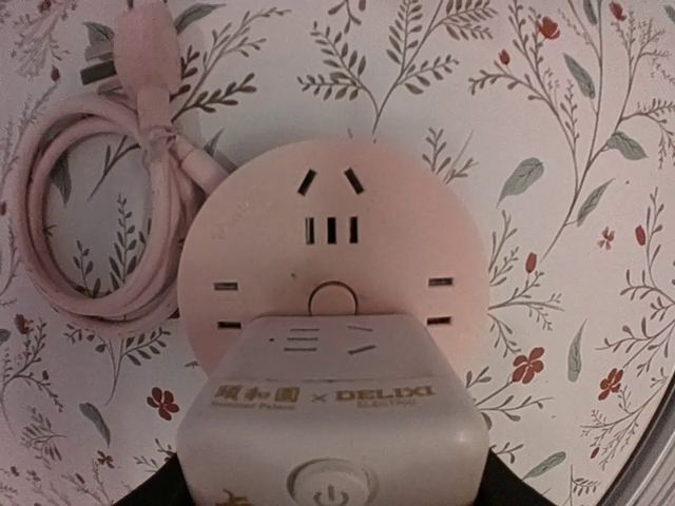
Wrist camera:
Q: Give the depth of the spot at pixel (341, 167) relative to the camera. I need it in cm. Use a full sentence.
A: The range from the camera to the spot at pixel (341, 167) is 10.0 cm.
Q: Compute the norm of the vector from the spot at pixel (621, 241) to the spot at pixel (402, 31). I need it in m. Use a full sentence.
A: The distance of the spot at pixel (621, 241) from the spot at pixel (402, 31) is about 0.138 m.
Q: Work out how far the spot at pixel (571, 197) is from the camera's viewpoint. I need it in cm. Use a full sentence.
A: From where the picture was taken, the spot at pixel (571, 197) is about 13.2 cm away.
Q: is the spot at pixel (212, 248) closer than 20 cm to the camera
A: yes
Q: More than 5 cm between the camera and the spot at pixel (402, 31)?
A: yes
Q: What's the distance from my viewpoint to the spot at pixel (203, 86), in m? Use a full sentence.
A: Along the camera's viewing axis, the spot at pixel (203, 86) is 0.126 m out.
